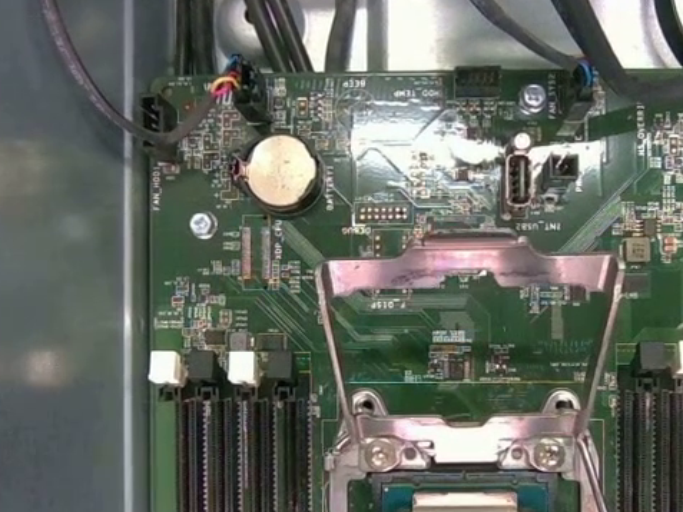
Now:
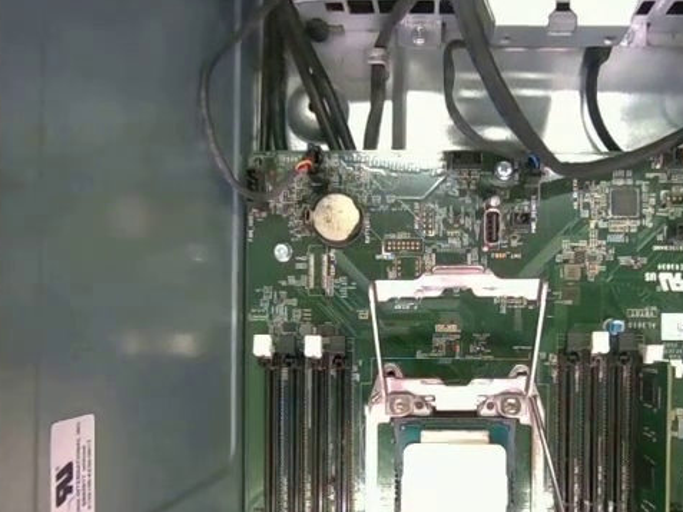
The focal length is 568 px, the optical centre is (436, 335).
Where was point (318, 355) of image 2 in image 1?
[252, 381]
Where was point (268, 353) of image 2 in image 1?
[174, 380]
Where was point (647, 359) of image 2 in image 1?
out of view
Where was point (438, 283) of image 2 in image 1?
[438, 265]
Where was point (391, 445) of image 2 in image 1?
out of view
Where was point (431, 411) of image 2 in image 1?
[429, 462]
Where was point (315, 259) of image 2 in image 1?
[252, 235]
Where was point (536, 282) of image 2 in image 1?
[585, 265]
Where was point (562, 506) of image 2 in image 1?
out of view
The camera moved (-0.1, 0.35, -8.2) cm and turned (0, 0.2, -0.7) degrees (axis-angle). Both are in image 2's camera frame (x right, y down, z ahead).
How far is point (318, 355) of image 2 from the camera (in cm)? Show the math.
Match in image 1: (252, 381)
Lens distortion: small
Corrected for the turn = (252, 381) rotated by (0, -0.2, 0.7) degrees = (249, 379)
Parallax in x = 249 − 318 = -69 px
Pixels from centre = 249 − 436 = -187 px
Depth = (focal length × move right − pixels from centre × move ahead) ÷ parallax = (568 × (-0.1) − (-187) × (-8.2)) ÷ (-69) = (-56.8 − 1533.4) ÷ (-69) = -1590.2 ÷ (-69) = 23.0 cm
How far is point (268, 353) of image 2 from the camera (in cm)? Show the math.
Match in image 1: (174, 380)
Lens distortion: small
Corrected for the turn = (174, 380) rotated by (0, -0.2, 0.7) degrees = (171, 377)
Parallax in x = 171 − 268 = -97 px
Pixels from centre = 171 − 436 = -265 px
Depth = (focal length × move right − pixels from centre × move ahead) ÷ parallax = (568 × (-0.1) − (-265) × (-8.2)) ÷ (-97) = (-56.8 − 2173) ÷ (-97) = -2229.8 ÷ (-97) = 23.0 cm
